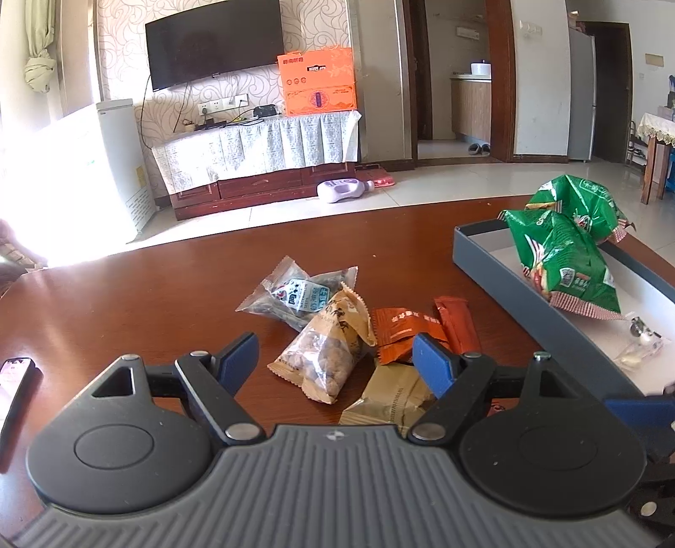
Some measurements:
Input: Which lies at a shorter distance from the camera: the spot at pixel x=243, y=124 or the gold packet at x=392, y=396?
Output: The gold packet at x=392, y=396
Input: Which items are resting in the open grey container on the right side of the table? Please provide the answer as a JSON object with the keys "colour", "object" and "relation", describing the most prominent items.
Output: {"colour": "green", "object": "snack packets", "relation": "in the open grey container"}
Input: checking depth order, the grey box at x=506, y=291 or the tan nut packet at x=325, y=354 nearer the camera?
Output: The tan nut packet
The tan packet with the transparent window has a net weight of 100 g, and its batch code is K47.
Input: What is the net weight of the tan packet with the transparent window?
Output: 100 g
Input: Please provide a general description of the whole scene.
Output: The photo shows a glossy reddish-brown table in a home, with several wrapped packets gathered in the middle and an open grey container to the right. Two dark gripper fingers with blue pads extend into the foreground. In the background, a television is mounted on a patterned wall above a low cabinet draped with a light cloth, and a doorway leads to another room.
